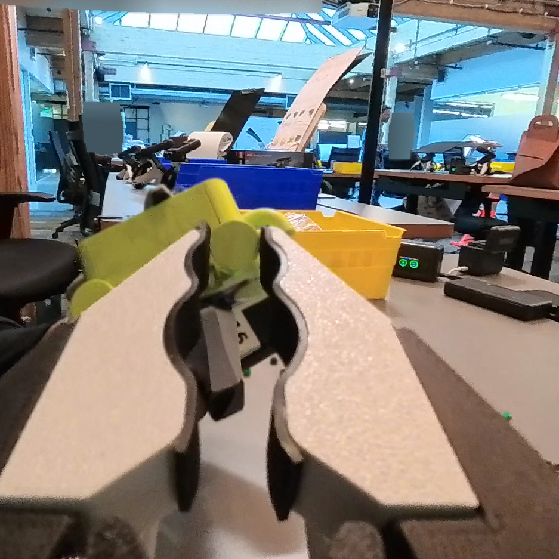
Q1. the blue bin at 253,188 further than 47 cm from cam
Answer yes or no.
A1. Yes

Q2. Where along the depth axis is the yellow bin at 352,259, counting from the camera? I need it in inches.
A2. Roughly 26.1 in

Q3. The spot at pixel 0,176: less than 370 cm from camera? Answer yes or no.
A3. Yes

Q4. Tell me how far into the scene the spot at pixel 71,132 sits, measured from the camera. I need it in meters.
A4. Roughly 2.919 m

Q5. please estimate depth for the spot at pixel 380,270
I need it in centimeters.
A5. Roughly 68.5 cm

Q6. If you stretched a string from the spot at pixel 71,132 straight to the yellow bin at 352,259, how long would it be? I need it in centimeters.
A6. Roughly 281.9 cm

